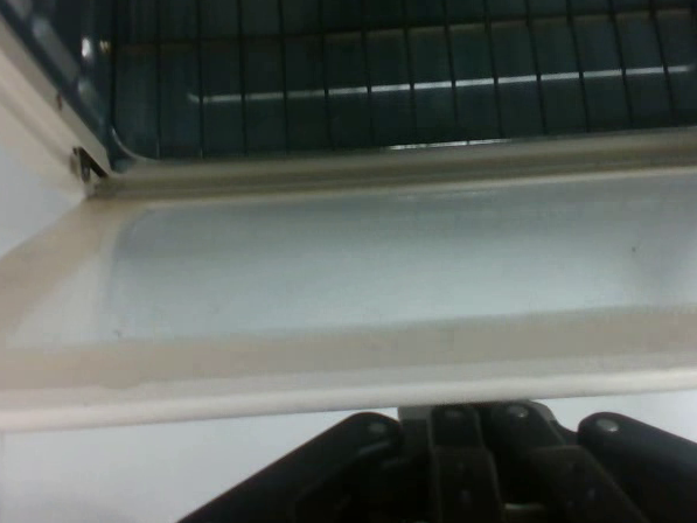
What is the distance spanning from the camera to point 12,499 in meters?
0.338

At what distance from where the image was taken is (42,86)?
0.914 ft

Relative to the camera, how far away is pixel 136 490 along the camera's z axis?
1.104 feet

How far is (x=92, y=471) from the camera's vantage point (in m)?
0.343

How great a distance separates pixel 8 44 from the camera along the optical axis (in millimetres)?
246

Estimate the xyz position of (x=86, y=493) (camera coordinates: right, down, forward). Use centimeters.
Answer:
(-12.4, 11.0, 33.8)

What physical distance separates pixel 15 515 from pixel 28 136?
17.8 cm

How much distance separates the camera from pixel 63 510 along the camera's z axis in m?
0.334

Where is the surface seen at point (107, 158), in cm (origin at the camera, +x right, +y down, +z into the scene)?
(-11.5, -5.0, 33.9)

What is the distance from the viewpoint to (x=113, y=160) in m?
0.339

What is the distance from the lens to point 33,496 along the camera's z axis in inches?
13.29

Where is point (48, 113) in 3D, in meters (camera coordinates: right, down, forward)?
(-0.122, -0.060, 0.287)

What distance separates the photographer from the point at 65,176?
332 millimetres
